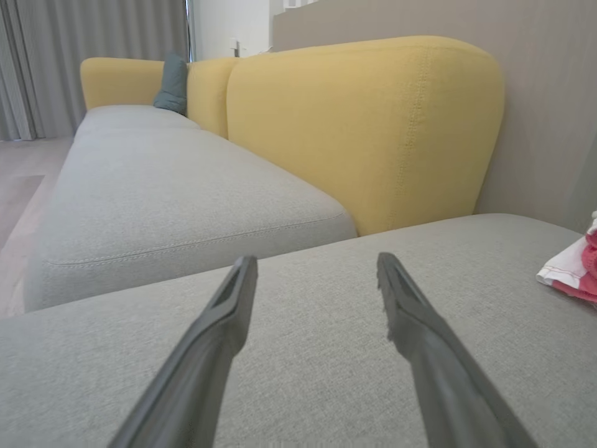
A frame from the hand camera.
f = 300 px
Operator: Distance between the bare grey seat at <73, 374> and the mustard-yellow padded backrest at <365, 130> please
Robot: approx 23.7 inches
Operator: Is the spot at pixel <324, 427> farther from the camera than the small teal cushion at <171, 84>, or is it the other way around?
Robot: Farther: the small teal cushion at <171, 84>
Operator: How far off is the spot at pixel <431, 342> from whoever took this picture?
Robot: 2.7 inches from the camera.
Operator: Estimate, in the real 3D scene, the distance from the spot at pixel <166, 66> to the spot at pixel <431, 342>.
Robot: Around 99.4 inches, point to point.
Operator: Checking: how far is the spot at pixel <139, 233> from my camera right now?
Robot: Looks like 18.3 inches.
